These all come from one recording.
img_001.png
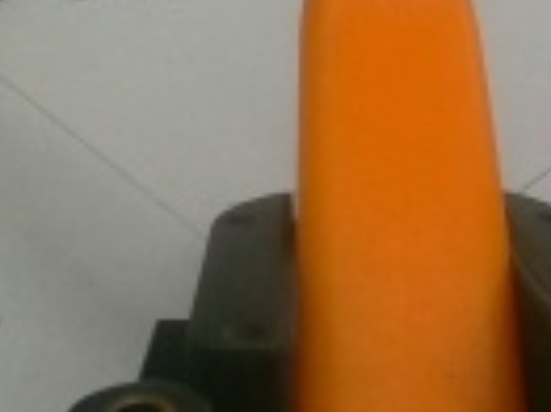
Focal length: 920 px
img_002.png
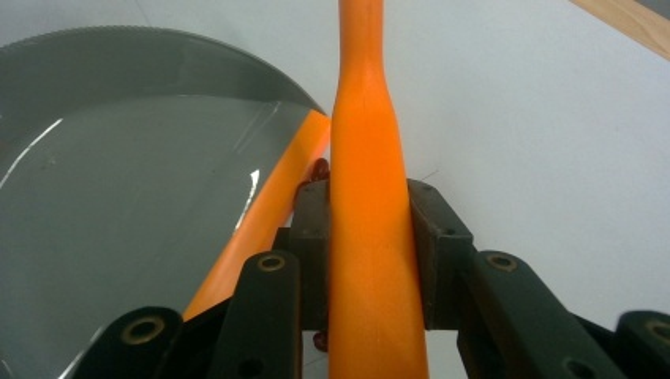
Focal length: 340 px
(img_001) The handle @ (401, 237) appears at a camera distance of 3.6 inches.
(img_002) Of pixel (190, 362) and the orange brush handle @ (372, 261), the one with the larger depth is the orange brush handle @ (372, 261).
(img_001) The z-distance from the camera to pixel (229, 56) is 10.0 inches.
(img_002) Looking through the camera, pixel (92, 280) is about 5.7 inches away.
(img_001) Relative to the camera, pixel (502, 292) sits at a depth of 3.5 inches.
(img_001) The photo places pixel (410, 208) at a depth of 3.7 inches.
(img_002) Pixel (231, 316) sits 2.2 inches from the camera.
